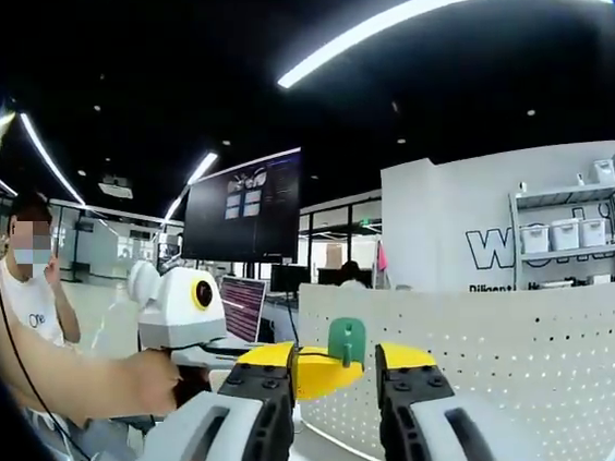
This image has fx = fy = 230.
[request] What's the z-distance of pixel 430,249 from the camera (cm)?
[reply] 243.2 centimetres
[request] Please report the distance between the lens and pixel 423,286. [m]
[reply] 2.414 metres
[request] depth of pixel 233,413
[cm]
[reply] 4.3 centimetres
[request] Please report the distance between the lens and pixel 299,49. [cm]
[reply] 154.6 centimetres
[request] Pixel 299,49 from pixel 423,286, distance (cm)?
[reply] 280.7 centimetres
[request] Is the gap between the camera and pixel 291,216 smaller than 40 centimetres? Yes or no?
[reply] no
